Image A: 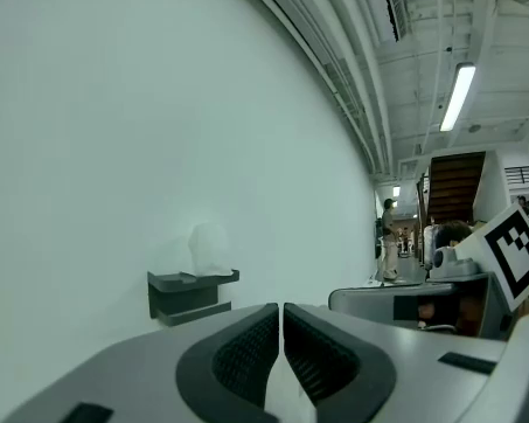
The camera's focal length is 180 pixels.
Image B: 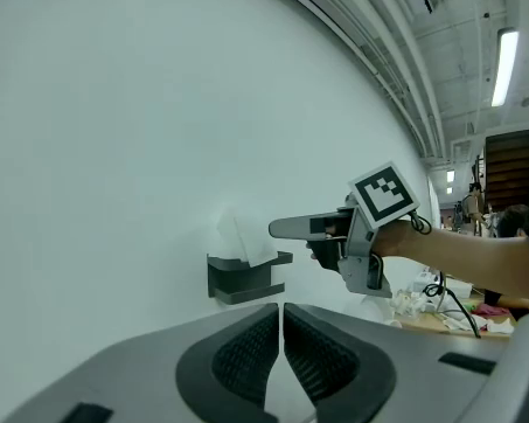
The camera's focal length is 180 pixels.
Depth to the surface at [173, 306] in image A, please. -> approximately 32.1 cm
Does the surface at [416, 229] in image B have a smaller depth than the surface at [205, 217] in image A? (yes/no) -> yes
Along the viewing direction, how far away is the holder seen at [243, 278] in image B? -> approximately 39.8 cm
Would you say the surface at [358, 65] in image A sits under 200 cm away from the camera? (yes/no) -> yes
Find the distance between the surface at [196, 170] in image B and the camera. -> approximately 38.1 cm
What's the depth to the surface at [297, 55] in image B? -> approximately 66.1 cm
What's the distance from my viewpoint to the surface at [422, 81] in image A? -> approximately 139.7 cm
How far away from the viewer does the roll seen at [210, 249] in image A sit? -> approximately 38.5 cm
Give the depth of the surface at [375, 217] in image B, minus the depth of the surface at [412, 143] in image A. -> -252.6 cm
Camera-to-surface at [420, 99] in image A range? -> approximately 166.7 cm
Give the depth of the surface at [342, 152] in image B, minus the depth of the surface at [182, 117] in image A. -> 35.8 cm
